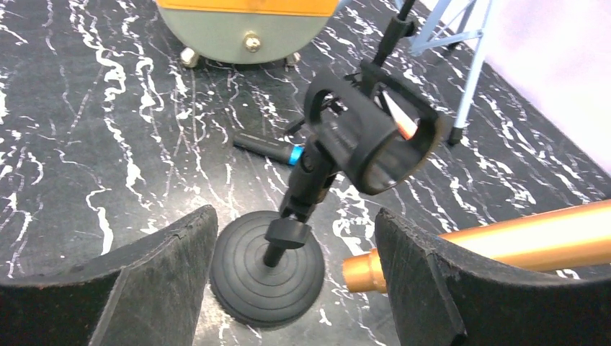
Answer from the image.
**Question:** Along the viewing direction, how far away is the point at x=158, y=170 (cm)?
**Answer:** 33.6 centimetres

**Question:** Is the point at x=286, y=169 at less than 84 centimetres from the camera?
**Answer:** yep

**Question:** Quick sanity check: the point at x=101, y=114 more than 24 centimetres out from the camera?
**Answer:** yep

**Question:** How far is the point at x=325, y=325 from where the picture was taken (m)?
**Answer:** 0.290 metres

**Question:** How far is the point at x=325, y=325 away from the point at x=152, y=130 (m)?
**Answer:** 0.286 metres

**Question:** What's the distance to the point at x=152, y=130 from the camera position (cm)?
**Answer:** 36.5 centimetres

